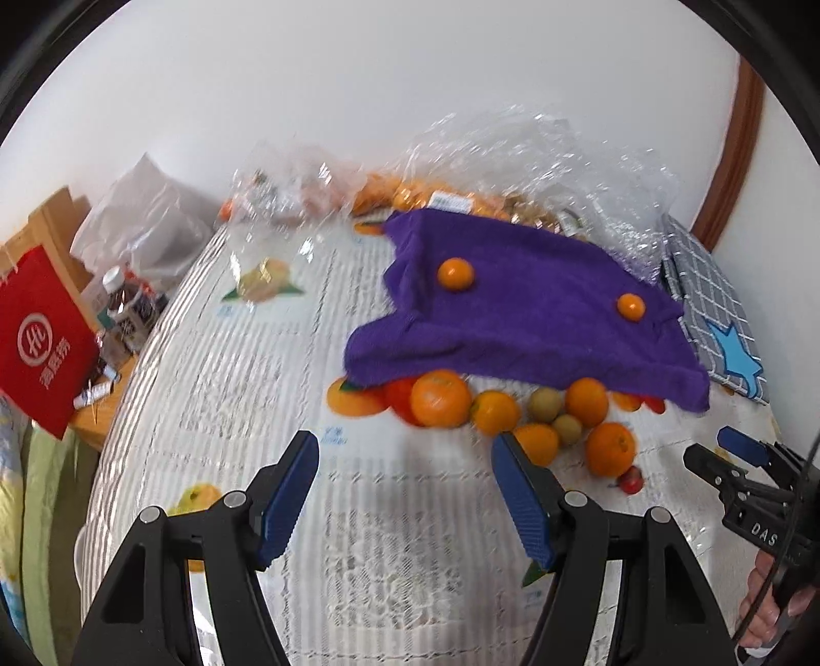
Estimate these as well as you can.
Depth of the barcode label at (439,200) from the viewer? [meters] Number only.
0.388

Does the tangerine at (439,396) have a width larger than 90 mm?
no

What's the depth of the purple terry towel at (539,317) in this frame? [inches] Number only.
11.4

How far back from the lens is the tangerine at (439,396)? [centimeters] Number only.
19.9

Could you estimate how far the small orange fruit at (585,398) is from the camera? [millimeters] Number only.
209

